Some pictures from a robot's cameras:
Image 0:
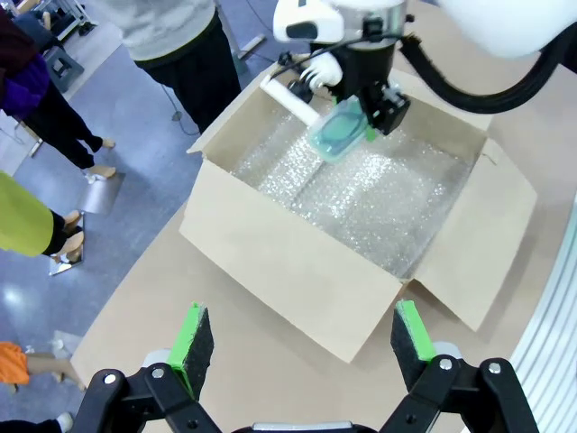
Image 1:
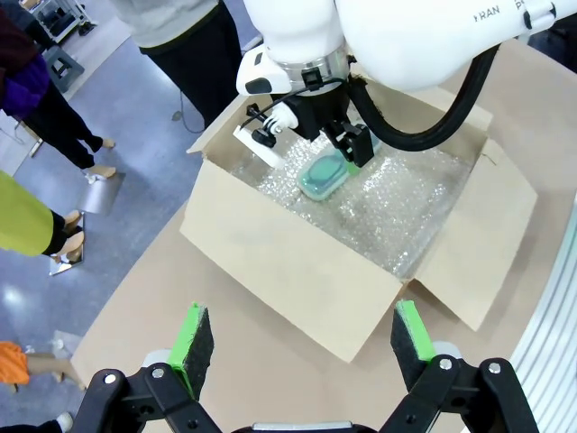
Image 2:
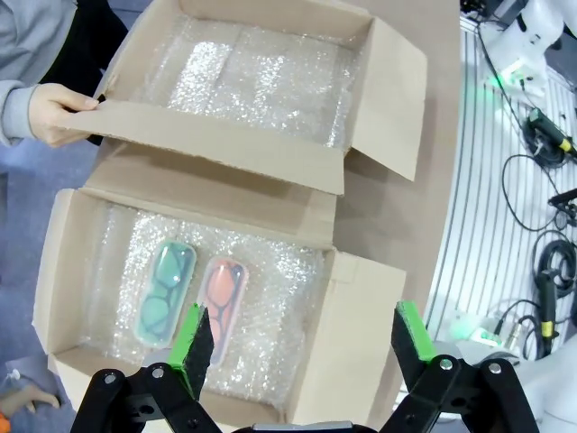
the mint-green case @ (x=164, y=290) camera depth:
0.44 metres.
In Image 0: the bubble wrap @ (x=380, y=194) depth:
0.50 metres.
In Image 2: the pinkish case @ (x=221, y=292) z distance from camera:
0.47 metres.
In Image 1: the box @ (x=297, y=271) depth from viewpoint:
0.41 metres.
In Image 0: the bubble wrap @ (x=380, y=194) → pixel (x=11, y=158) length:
3.26 metres.
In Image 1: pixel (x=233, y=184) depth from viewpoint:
0.46 metres.
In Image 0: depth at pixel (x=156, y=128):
1.93 metres.
